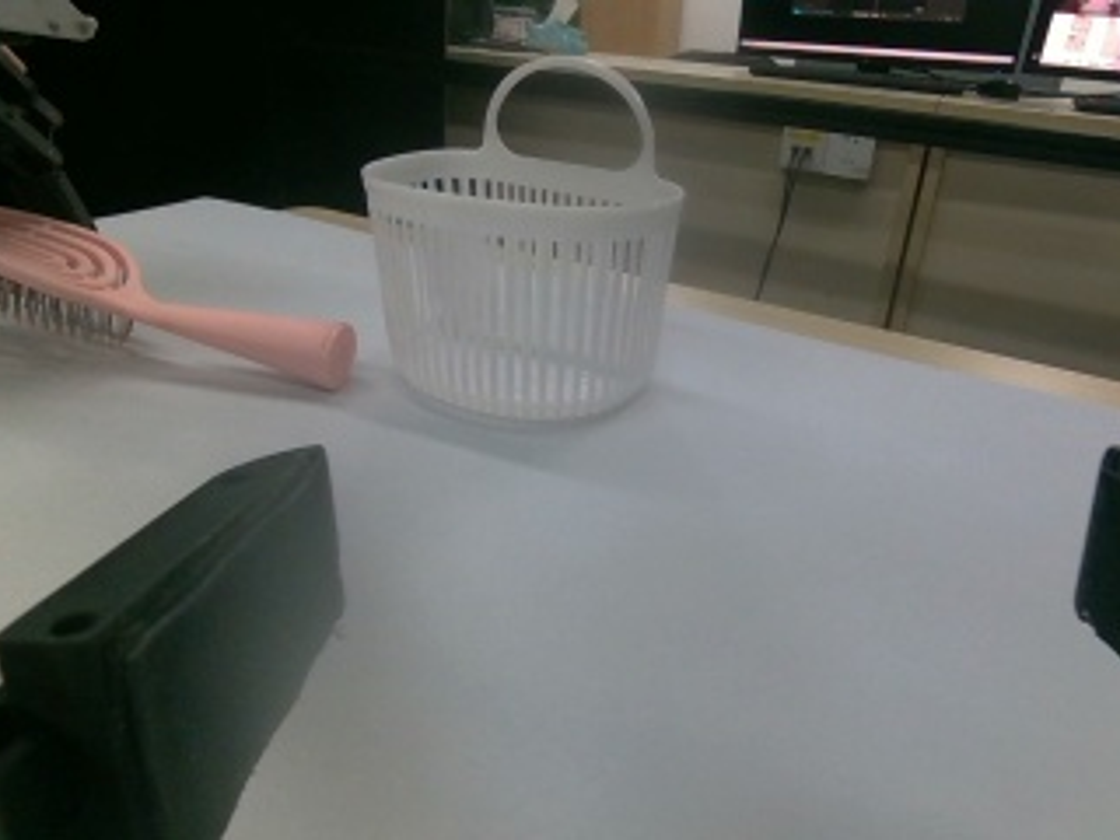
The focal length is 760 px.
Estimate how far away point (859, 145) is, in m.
1.369
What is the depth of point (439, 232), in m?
0.294
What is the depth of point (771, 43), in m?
1.733
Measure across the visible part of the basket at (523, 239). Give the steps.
Physical size ~ 12.6 cm
Edges: (381, 264), (678, 220)
Size in pixels = sqrt((678 - 381)**2 + (264 - 220)**2) = 300 px
